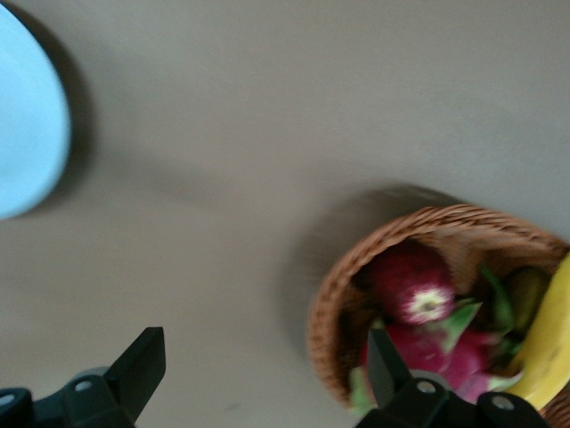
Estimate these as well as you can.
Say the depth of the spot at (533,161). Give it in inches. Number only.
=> 13.3
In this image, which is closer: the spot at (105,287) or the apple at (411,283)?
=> apple at (411,283)
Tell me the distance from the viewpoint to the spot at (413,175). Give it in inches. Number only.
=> 13.3
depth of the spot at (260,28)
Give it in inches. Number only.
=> 11.7
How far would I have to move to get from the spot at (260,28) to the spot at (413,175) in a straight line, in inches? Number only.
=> 7.7
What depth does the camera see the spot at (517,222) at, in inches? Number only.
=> 11.3
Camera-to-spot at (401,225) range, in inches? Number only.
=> 11.1
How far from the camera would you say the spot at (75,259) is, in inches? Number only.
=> 14.1
